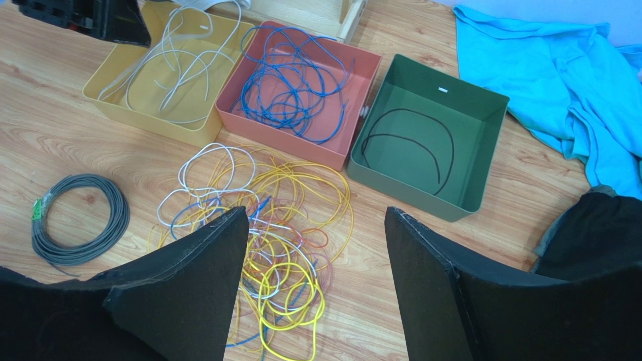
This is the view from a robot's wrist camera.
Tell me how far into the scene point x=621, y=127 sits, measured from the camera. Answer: Its depth is about 49.2cm.
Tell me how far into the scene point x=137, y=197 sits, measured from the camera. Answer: Its depth is about 45.2cm.
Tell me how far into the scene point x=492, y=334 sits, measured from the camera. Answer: Its depth is about 6.0cm.
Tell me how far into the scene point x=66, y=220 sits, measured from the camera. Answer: Its depth is about 43.4cm.
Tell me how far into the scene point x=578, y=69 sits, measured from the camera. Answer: Its depth is about 56.2cm.
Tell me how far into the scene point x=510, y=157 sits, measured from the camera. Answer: Its depth is about 51.1cm.
